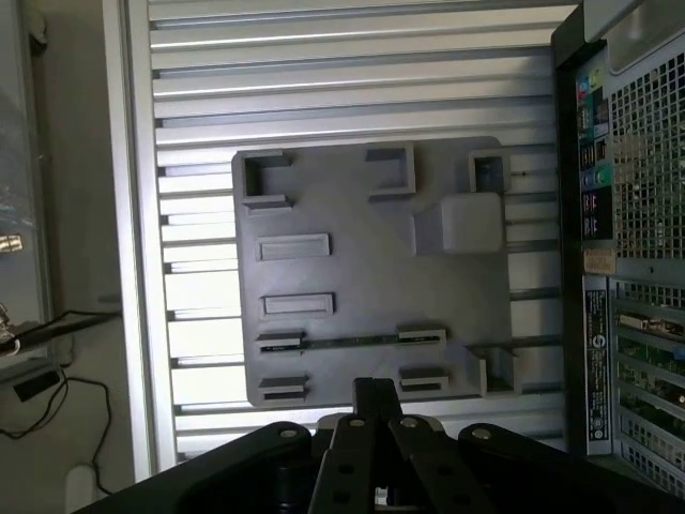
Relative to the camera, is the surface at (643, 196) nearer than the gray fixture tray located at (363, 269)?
Yes

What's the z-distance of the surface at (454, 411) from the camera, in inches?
13.6

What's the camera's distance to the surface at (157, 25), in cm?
34.8

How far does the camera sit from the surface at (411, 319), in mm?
339

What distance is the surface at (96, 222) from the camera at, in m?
1.178

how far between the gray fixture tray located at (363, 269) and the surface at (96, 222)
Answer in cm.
110.4

